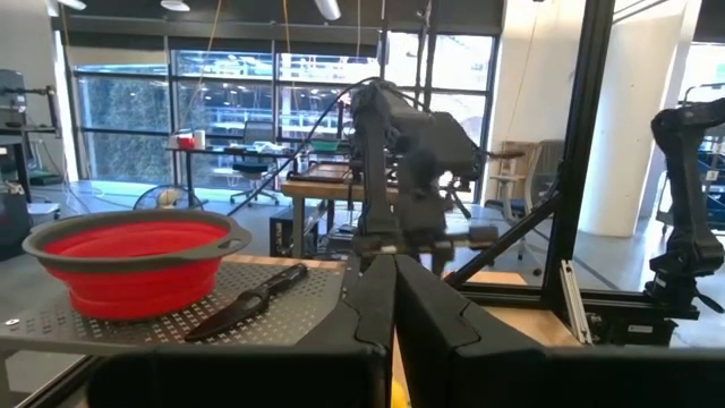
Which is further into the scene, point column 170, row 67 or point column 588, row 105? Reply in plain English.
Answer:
Point column 170, row 67 sits farther back.
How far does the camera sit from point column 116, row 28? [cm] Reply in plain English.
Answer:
Roughly 427 cm from the viewpoint.
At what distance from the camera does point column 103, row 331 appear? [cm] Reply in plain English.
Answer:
About 34 cm.
